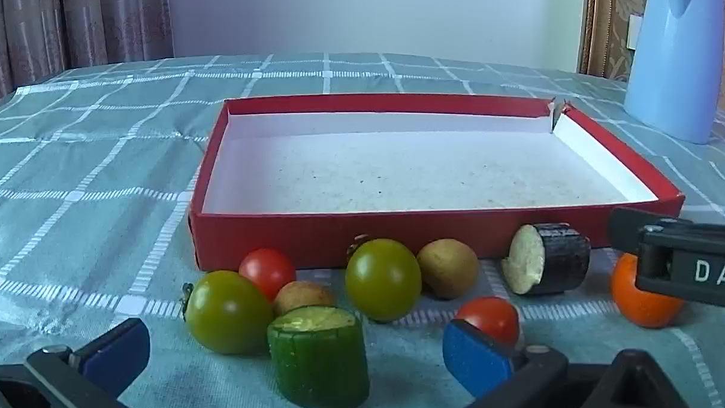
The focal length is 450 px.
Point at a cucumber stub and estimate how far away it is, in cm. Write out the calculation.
Position in the image: (317, 349)
Edge pixels: (273, 365), (365, 354)
Size in pixels = sqrt((365 - 273)**2 + (365 - 354)**2) = 93 px
Real size ~ 3.1 cm
Distance from the camera = focal length * real size / size in pixels = 450 * 3.1 / 93 = 15.0 cm
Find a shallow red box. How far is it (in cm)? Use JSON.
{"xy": [298, 177], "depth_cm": 30.9}
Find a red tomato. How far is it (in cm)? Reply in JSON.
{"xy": [491, 314], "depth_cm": 16.4}
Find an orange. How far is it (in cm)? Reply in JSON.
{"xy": [647, 309], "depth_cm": 16.4}
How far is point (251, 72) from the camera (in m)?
0.564
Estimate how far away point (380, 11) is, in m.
1.127
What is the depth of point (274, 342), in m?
0.143
